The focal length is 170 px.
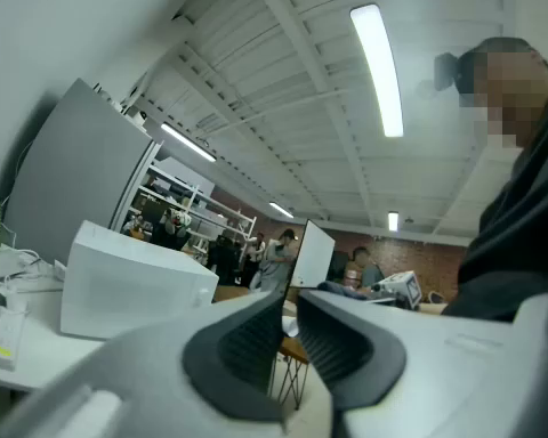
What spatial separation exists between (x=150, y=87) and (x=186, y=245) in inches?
107.92

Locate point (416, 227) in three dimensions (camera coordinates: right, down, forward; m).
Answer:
(3.626, 0.269, 3.672)

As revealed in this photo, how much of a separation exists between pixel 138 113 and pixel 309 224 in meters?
2.016

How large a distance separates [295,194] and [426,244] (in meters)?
3.717

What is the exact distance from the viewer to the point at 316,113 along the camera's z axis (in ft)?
6.233

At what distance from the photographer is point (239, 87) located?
1.819 m

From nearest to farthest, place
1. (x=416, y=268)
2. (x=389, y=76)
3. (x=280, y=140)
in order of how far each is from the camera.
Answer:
1. (x=389, y=76)
2. (x=280, y=140)
3. (x=416, y=268)

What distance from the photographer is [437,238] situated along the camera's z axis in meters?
3.401

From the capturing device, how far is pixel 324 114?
1.872 metres

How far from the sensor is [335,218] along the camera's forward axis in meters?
4.582

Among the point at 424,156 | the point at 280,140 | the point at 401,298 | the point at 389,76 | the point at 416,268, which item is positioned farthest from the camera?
the point at 416,268

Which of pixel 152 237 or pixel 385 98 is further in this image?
pixel 152 237

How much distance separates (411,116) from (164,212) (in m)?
3.145

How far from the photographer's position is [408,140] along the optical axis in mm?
1709

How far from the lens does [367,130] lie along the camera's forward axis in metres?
1.852

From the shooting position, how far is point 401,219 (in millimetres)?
3709

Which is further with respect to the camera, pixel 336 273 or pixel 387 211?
pixel 336 273

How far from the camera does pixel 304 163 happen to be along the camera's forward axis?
3.125 m

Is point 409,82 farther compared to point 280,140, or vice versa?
point 280,140

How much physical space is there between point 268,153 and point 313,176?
42.38 inches

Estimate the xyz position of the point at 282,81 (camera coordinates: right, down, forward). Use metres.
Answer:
(0.084, -1.526, 1.592)

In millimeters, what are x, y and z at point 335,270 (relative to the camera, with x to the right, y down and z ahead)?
(1528, 1326, 4150)

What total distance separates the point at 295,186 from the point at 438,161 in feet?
9.495
